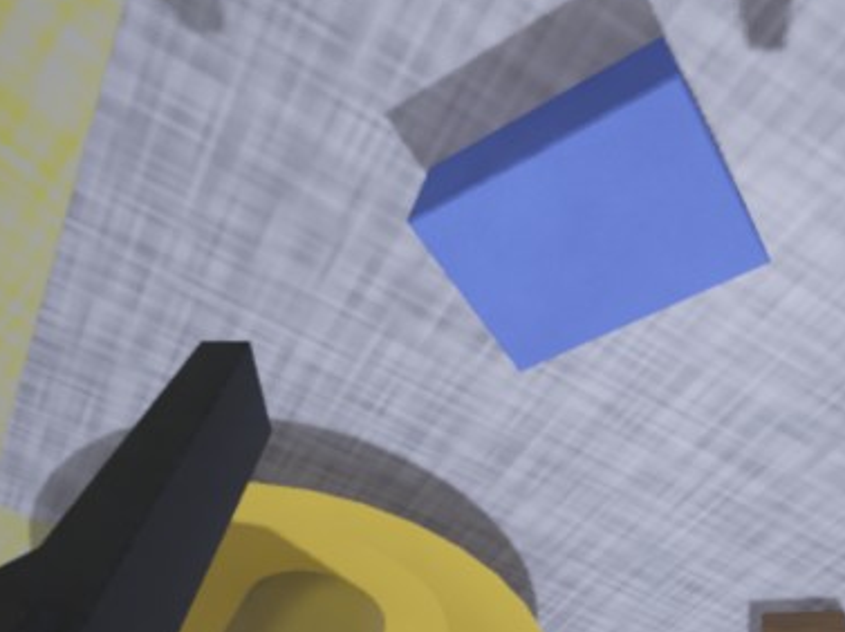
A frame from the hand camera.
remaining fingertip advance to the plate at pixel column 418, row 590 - 3.2 inches.
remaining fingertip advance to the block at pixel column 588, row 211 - 2.0 inches.
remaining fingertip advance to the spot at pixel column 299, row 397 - 3.4 inches.
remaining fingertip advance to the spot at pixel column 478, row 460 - 3.3 inches.
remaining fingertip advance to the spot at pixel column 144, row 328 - 3.4 inches.
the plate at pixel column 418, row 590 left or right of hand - Left.
